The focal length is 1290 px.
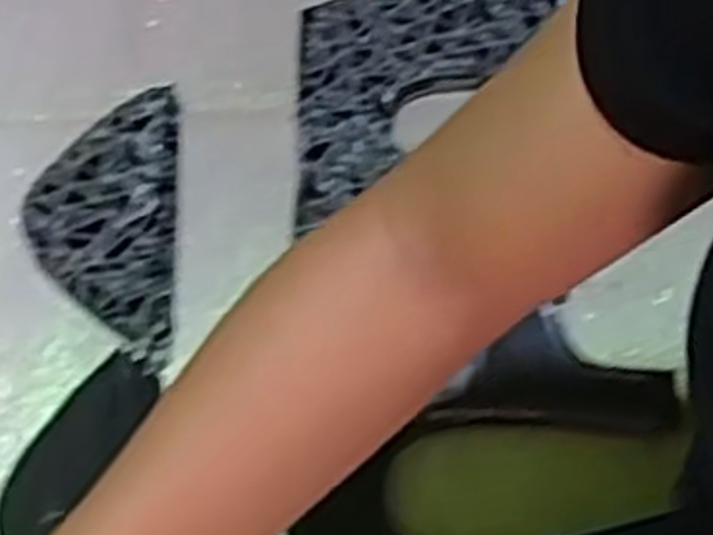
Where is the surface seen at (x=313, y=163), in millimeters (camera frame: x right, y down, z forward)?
(-22, -55, 676)

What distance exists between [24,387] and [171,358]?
74mm

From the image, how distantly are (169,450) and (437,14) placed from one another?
0.38 meters

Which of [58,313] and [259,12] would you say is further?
[259,12]

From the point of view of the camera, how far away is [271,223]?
69.9 centimetres

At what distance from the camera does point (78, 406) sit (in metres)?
0.62

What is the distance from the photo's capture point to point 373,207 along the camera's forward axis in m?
0.42

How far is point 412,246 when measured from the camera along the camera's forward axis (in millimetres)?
414

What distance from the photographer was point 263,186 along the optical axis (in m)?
0.70

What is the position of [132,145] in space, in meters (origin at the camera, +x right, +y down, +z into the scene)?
(-0.120, -0.065, 0.693)

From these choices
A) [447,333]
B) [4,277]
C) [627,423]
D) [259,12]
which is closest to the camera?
[447,333]

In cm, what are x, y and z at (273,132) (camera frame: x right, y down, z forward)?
(-4.6, -7.5, 71.9)

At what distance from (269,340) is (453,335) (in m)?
0.06

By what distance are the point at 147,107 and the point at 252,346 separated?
318 mm

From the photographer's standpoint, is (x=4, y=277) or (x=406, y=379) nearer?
(x=406, y=379)

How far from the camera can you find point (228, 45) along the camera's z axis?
0.75 meters

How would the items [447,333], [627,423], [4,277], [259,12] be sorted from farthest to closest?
[259,12] > [4,277] > [627,423] > [447,333]

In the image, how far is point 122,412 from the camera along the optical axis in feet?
2.06

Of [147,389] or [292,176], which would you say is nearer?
[147,389]

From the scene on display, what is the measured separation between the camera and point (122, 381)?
0.63m

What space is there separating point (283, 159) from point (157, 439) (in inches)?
12.48

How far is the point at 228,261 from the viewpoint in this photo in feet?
2.25

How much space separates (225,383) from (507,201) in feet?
0.35
